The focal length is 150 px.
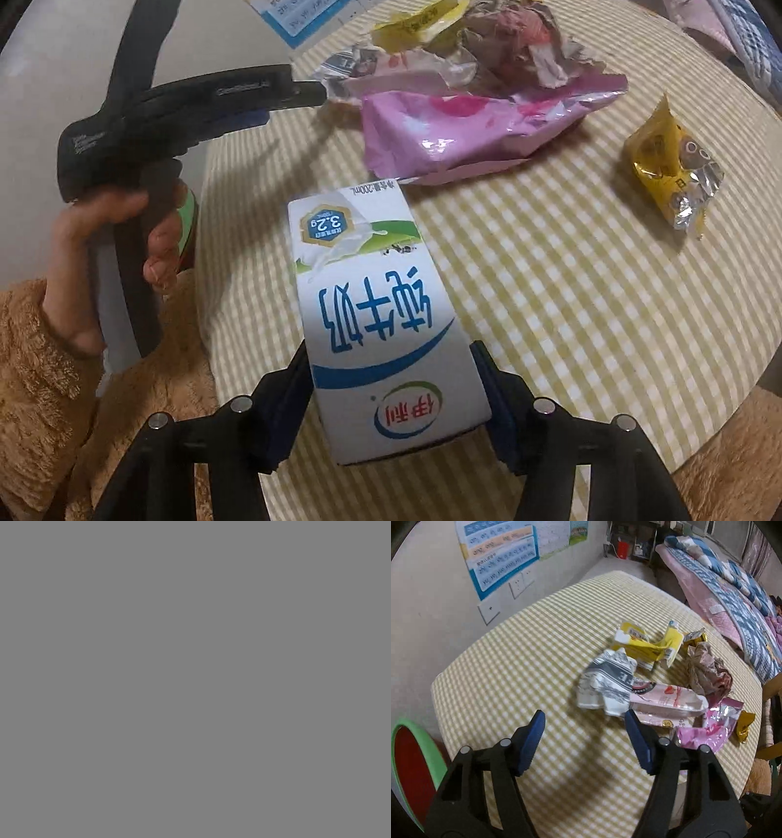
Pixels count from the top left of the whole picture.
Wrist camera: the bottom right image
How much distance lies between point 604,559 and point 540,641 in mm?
2018

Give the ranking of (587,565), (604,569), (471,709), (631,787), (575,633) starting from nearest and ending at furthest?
(631,787), (471,709), (575,633), (587,565), (604,569)

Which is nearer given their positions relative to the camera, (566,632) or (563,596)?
(566,632)

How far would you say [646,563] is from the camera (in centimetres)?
161.0

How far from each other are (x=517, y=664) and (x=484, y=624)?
406mm

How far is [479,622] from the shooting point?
1.334ft

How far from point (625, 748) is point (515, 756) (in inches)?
4.54

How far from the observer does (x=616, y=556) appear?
162.8 centimetres

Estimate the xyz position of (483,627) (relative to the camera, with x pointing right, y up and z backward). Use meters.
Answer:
(-0.369, 0.169, -0.437)

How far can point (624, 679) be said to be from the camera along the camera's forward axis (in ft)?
0.46

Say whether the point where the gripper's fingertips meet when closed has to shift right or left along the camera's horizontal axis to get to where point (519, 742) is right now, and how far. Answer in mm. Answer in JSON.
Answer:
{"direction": "left", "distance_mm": 38}

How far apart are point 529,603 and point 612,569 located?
123.4cm

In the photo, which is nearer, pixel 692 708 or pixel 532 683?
pixel 692 708

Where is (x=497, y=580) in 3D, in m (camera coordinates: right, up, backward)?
(-0.322, 0.344, -0.399)

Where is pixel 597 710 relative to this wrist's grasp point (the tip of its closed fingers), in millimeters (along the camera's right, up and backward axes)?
(13, -4, -30)

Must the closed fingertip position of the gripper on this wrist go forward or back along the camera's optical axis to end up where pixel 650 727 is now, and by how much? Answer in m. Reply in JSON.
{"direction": "back", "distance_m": 0.044}

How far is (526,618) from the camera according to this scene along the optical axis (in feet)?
0.76

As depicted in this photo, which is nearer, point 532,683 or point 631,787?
point 631,787

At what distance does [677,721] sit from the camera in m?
0.13

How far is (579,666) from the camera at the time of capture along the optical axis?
0.615 ft

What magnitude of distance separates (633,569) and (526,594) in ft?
4.84

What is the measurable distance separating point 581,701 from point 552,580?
89.8 cm

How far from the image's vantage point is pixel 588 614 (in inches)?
9.38

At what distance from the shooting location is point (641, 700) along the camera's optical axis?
133mm

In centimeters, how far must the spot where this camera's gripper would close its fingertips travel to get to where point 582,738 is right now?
3.4

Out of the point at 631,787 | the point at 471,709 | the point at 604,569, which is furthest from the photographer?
the point at 604,569

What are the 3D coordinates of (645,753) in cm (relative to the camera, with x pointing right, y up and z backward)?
(3.3, -4.3, -7.0)
